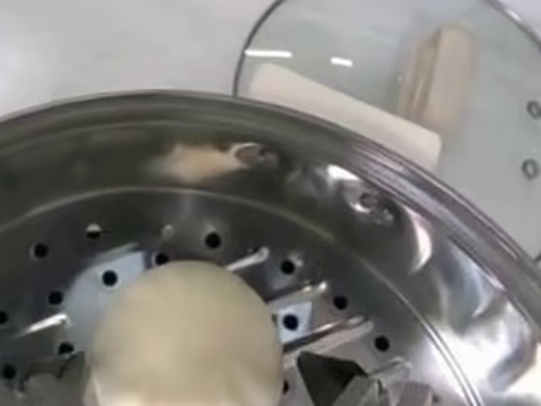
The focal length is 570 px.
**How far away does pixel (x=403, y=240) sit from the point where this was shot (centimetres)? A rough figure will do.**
About 23 centimetres

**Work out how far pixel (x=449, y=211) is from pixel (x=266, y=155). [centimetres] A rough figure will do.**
About 7 centimetres

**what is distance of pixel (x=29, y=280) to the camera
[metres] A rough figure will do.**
About 0.23 metres

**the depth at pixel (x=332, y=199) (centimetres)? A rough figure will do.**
About 23 centimetres

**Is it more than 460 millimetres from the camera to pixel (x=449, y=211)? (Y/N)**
N

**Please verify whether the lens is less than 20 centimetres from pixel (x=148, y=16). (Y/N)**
N

